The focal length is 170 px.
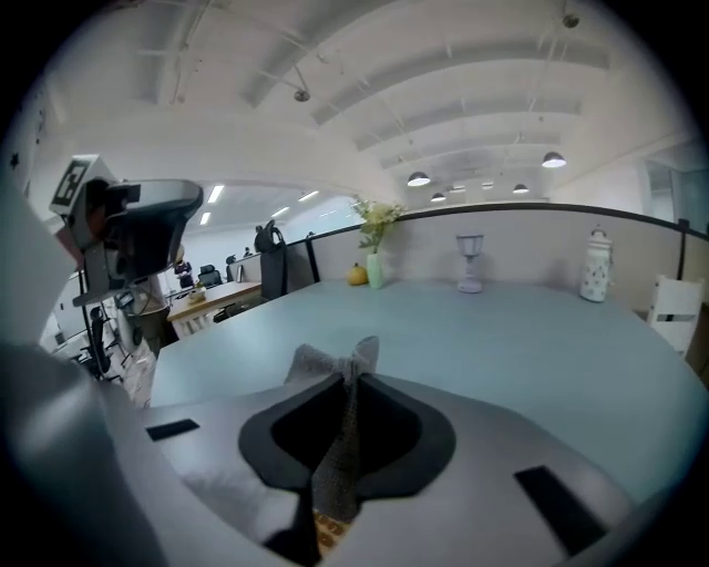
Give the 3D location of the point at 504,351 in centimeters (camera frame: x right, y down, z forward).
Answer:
(23.1, 9.7, 19.9)

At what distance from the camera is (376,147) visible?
3483 mm

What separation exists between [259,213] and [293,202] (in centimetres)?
115.9

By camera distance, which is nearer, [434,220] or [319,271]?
[434,220]

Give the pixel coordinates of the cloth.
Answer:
(340, 444)

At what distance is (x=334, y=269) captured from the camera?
86.5 centimetres

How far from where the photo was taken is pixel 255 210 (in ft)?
15.393

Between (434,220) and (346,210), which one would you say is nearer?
(434,220)

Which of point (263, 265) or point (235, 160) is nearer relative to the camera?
point (263, 265)

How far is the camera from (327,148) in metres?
2.985

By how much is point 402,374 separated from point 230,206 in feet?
19.681

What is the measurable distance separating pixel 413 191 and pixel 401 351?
6.368 metres

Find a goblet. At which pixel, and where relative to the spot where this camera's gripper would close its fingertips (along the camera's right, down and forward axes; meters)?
[471,267], offset (0.341, -0.115, 0.316)

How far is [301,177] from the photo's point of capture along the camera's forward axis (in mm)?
2716

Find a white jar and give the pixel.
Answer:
[597,271]

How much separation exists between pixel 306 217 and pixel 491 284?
614.7cm

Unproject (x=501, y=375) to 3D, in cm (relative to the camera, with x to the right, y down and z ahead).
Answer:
(19.2, 11.4, 16.3)

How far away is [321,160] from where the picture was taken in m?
2.945

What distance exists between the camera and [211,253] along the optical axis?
4.040 metres

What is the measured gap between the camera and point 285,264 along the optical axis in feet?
2.690
